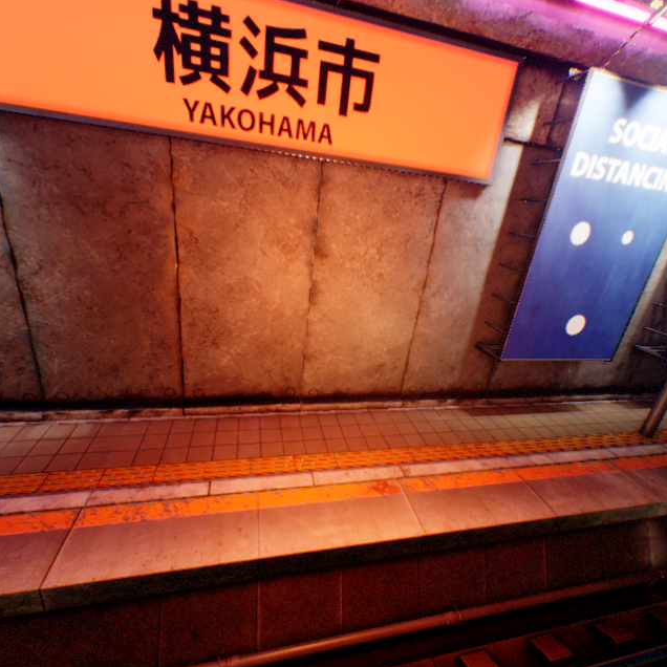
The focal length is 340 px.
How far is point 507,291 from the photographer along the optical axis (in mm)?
6381

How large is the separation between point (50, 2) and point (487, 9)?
16.8ft

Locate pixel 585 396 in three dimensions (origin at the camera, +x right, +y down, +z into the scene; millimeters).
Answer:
(5863, 1473, 7797)

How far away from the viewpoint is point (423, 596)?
4.29 metres

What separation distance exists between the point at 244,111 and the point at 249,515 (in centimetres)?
505

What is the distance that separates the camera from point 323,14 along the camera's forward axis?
4.09 metres

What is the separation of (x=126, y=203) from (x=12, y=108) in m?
1.36

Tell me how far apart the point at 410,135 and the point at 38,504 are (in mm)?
6687

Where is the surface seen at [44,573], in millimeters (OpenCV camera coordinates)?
(-2805, 2326, 3251)

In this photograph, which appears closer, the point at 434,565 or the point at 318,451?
the point at 434,565

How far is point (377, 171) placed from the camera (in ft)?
16.6

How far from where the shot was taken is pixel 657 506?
5.15 meters

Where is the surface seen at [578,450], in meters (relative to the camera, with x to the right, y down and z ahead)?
(4.41, 2.11, 6.04)

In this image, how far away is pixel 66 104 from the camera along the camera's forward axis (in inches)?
153

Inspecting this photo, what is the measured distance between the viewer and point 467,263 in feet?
19.6

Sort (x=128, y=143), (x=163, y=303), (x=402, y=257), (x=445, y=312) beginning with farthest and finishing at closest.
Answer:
(x=445, y=312) → (x=402, y=257) → (x=163, y=303) → (x=128, y=143)

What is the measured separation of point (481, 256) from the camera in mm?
5989

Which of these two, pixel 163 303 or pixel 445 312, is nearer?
pixel 163 303

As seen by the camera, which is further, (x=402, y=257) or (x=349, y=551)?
(x=402, y=257)

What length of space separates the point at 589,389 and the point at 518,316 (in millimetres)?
3923

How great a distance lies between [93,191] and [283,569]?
5226mm

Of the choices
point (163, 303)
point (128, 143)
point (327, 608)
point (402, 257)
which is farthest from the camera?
point (402, 257)

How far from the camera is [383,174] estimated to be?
509 cm
